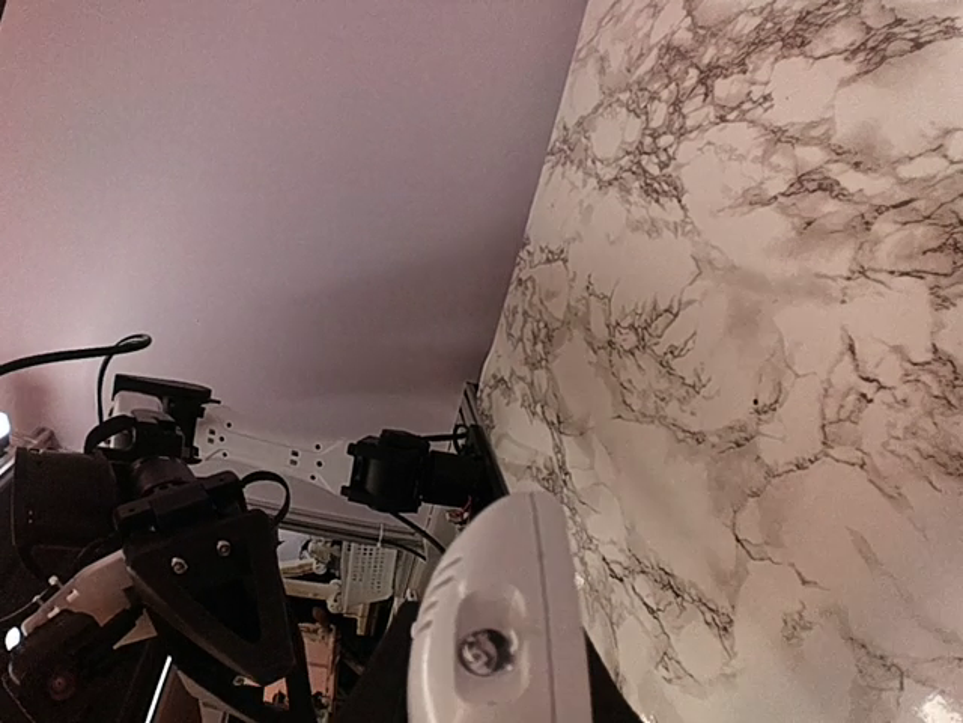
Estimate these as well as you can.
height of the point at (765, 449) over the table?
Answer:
It's 0.0 cm up.
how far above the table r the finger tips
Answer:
The tips are 14.0 cm up.
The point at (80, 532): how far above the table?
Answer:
Its height is 30.1 cm.
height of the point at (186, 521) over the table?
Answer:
It's 23.4 cm up.
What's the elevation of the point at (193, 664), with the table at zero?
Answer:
Its height is 22.4 cm.
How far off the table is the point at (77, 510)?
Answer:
It's 30.6 cm up.
